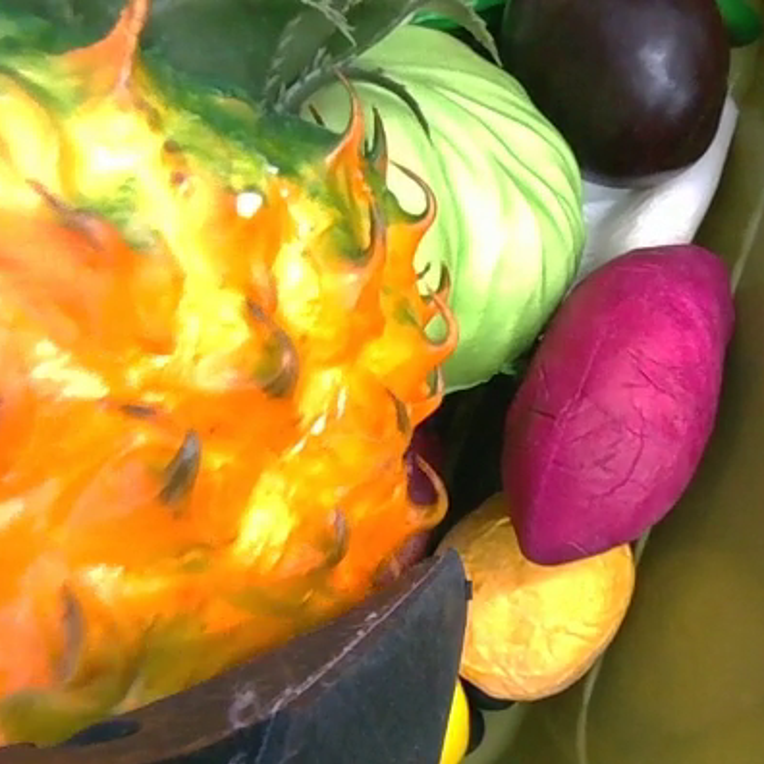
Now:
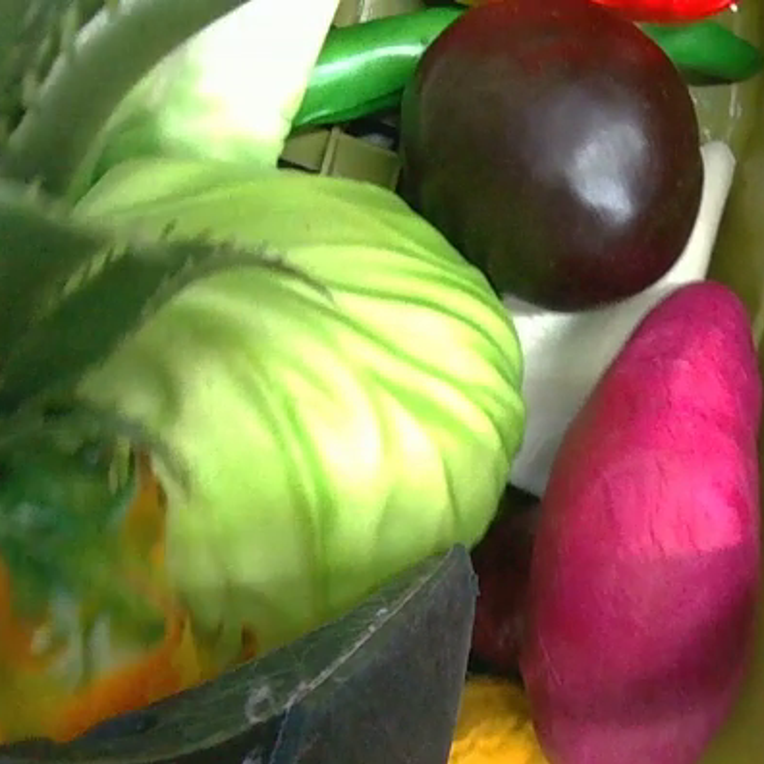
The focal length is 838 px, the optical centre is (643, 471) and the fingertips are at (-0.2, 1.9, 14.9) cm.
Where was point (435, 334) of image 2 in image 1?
[535, 147]
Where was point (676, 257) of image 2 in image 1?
[698, 154]
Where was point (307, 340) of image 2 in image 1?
[453, 124]
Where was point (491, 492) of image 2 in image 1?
[562, 284]
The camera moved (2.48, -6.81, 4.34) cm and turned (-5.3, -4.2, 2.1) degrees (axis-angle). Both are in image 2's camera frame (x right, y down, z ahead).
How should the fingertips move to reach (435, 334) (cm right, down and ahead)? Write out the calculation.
Match in image 1: (535, 147)
Lens distortion: small
Without the rotation = (535, 147) rotated by (5.3, 4.2, -2.1) degrees = (580, 60)
Parallax in y = 60 − 334 = -274 px
Pixels from centre = 60 − 471 = -411 px
Depth = (focal length × move down − pixels from centre × move ahead) ÷ parallax = (838 × (-6.81) − (-411) × 4.34) ÷ (-274) = (-5706.78 − (-1783.74)) ÷ (-274) = -3923.04 ÷ (-274) = 14.3 cm
Right of the camera = (x − centre x) × depth ÷ focal length = (435 − 643) × 14.3 ÷ 838 = -3.5 cm
Down from the camera = (y − centre y) × depth ÷ focal length = (334 − 471) × 14.3 ÷ 838 = -2.3 cm
From the fingertips = (right, down, depth) − fingertips = (-3.5, -2.3, 14.3) − (-0.2, 1.9, 14.9) = (-3.3, -4.2, -0.6) cm
Between the fingers? no
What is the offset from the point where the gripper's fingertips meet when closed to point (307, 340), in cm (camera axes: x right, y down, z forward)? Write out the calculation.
Match in image 1: (453, 124)
Lens distortion: small
Without the rotation = (453, 124) rotated by (5.3, 4.2, -2.1) degrees = (496, 42)
Parallax in y = 42 − 340 = -298 px
Pixels from centre = 42 − 471 = -429 px
Depth = (focal length × move down − pixels from centre × move ahead) ÷ parallax = (838 × (-6.81) − (-429) × 4.34) ÷ (-298) = (-5706.78 − (-1861.86)) ÷ (-298) = -3844.92 ÷ (-298) = 12.9 cm
Right of the camera = (x − centre x) × depth ÷ focal length = (307 − 643) × 12.9 ÷ 838 = -5.2 cm
Down from the camera = (y − centre y) × depth ÷ focal length = (340 − 471) × 12.9 ÷ 838 = -2.0 cm
From the fingertips = (right, down, depth) − fingertips = (-5.2, -2.0, 12.9) − (-0.2, 1.9, 14.9) = (-5.0, -3.9, -2.0) cm
Between the fingers? no
